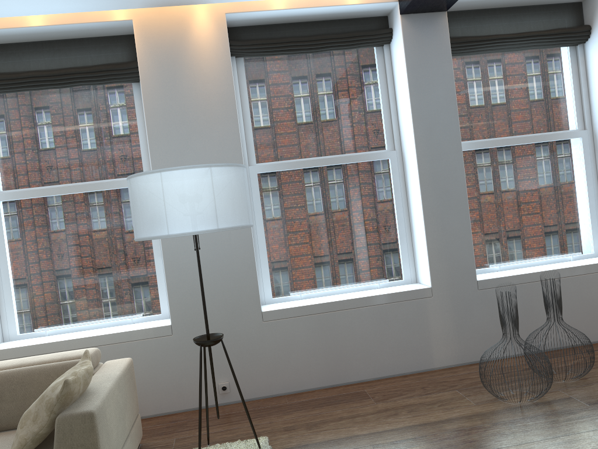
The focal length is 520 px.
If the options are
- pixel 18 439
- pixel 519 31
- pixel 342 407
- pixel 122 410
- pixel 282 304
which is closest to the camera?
pixel 18 439

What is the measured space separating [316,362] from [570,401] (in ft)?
5.84

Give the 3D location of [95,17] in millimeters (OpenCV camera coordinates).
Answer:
(-1520, -1546, 3868)

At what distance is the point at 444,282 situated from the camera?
167 inches

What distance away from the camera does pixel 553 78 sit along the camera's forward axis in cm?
475

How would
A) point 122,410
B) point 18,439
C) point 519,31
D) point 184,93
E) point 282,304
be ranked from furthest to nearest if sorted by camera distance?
point 519,31
point 282,304
point 184,93
point 122,410
point 18,439

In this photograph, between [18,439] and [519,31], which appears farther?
[519,31]

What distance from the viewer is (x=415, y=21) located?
13.8 feet

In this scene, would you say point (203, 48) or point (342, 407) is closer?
point (342, 407)

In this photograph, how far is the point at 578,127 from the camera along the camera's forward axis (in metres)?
4.78

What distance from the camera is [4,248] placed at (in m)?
4.10

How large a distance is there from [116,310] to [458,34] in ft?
12.3

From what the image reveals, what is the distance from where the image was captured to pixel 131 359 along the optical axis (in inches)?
135

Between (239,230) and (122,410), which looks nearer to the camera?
(122,410)

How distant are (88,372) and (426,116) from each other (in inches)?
122

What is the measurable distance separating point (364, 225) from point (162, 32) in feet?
7.37

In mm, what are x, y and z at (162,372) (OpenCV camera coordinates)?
(-1045, 1125, 3950)

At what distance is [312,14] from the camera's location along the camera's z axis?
4.22 meters

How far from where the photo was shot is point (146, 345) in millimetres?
3932

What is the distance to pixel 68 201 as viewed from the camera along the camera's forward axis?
417 cm

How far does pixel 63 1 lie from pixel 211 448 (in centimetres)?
307

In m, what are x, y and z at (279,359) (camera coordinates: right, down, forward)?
(-0.15, 1.06, 4.07)

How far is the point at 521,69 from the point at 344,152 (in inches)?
71.8
